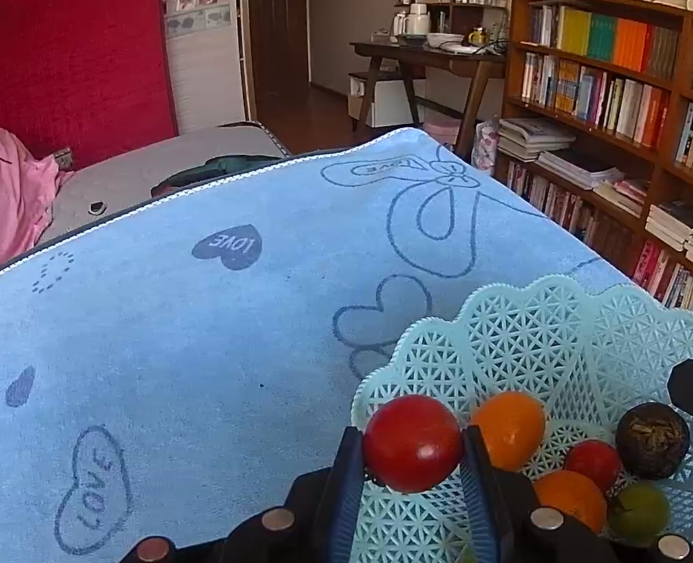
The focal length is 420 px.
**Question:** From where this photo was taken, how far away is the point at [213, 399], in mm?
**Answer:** Approximately 239 millimeters.

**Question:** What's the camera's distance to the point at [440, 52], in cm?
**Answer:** I'd say 164.7 centimeters.

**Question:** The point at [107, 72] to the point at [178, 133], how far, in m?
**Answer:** It's about 0.803 meters.

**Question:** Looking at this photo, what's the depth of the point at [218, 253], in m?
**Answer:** About 0.360 meters.

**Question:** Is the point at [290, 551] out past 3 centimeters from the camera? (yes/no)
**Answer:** yes

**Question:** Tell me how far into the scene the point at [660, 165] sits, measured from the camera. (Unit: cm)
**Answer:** It's roughly 104.0 centimeters from the lens.

